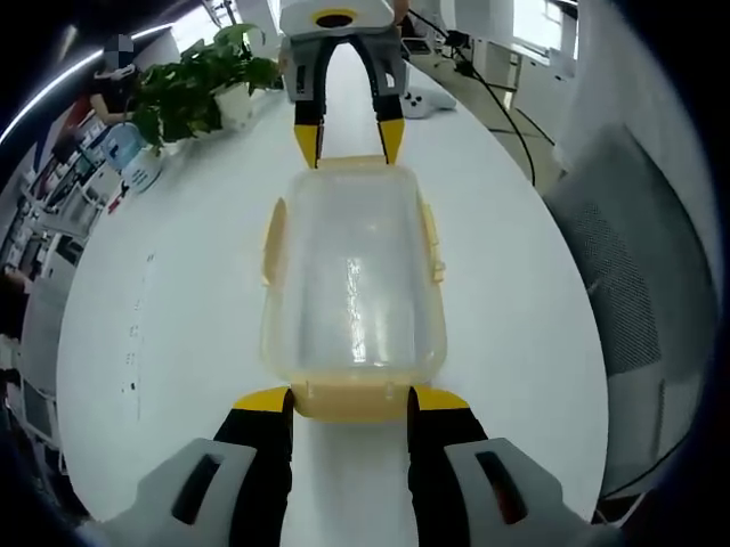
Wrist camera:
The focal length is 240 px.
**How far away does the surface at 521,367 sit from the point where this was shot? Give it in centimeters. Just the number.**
17.0

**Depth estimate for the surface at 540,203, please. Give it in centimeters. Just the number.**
25.1

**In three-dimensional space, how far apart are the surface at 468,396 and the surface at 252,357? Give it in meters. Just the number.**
0.196

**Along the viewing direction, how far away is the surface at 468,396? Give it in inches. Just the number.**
6.6

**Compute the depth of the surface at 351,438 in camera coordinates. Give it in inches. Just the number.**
6.5

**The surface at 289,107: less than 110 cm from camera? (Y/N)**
Y.

